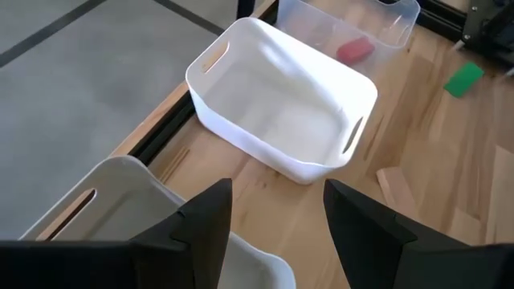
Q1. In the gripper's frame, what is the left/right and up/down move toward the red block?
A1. 13.1 centimetres right and 6.1 centimetres up.

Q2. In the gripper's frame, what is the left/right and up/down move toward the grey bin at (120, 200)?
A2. 15.7 centimetres left and 9.1 centimetres down.

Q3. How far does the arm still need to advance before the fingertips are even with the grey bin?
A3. 14.1 centimetres.

